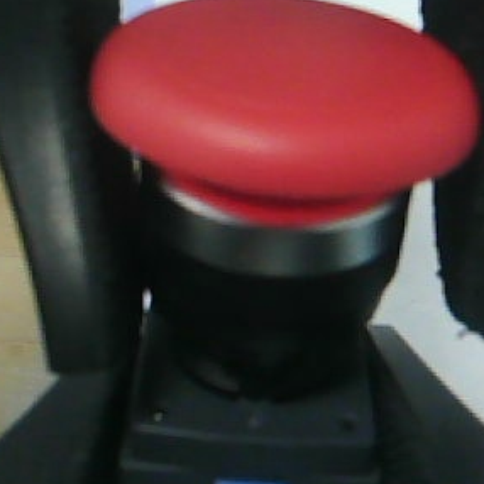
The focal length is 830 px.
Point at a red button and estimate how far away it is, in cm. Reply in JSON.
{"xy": [291, 110], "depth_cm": 7.8}
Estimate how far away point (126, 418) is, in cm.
9.0
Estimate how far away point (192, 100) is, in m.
0.078
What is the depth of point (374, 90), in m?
0.082
